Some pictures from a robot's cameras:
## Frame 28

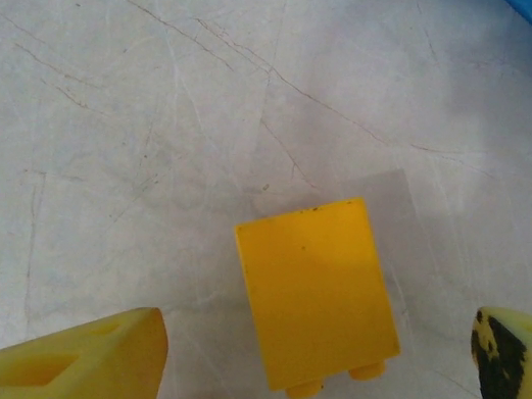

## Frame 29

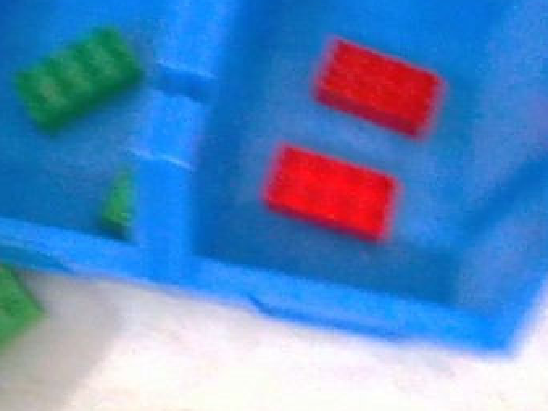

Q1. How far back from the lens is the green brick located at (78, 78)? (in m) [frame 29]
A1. around 0.34 m

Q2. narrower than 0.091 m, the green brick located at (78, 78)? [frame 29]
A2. yes

